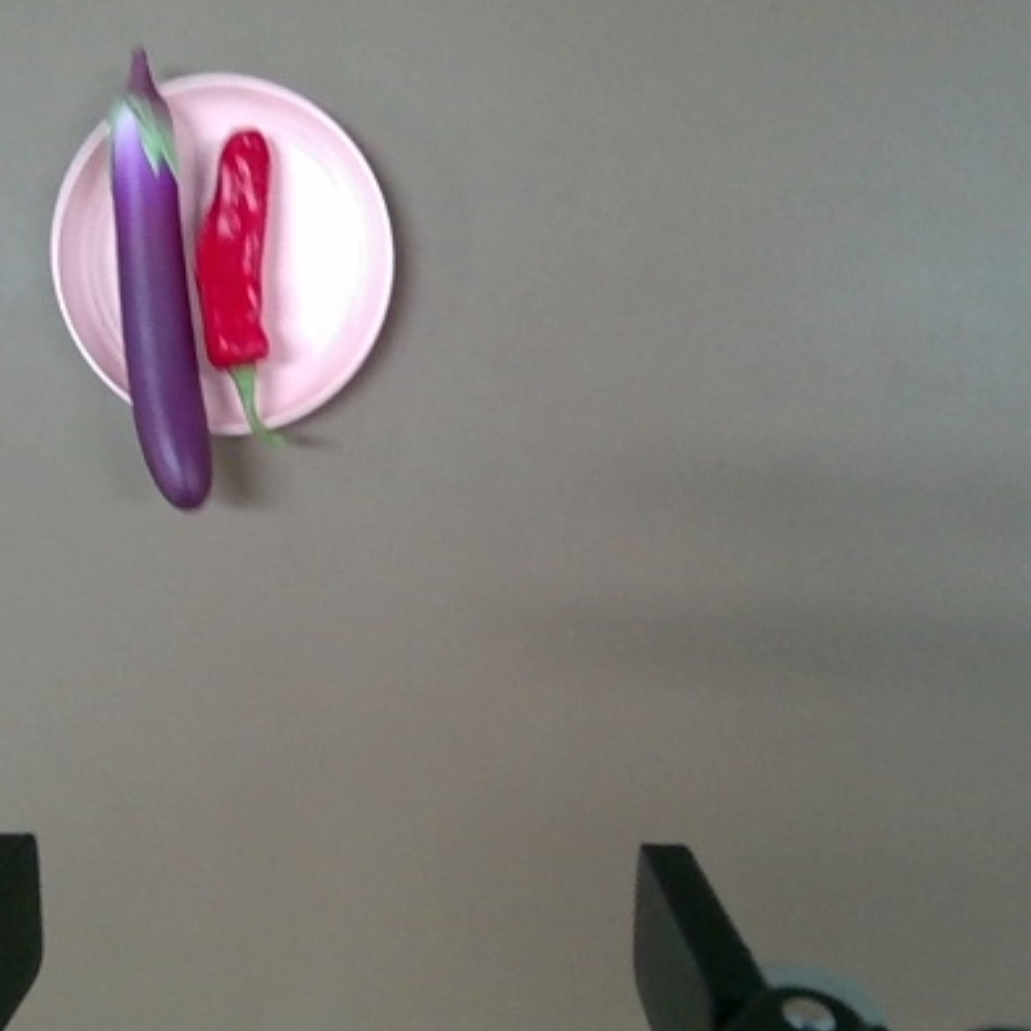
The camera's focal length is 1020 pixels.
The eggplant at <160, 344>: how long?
23.3 centimetres
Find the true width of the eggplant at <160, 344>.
3.6 centimetres
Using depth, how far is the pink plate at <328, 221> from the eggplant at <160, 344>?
12.3 centimetres
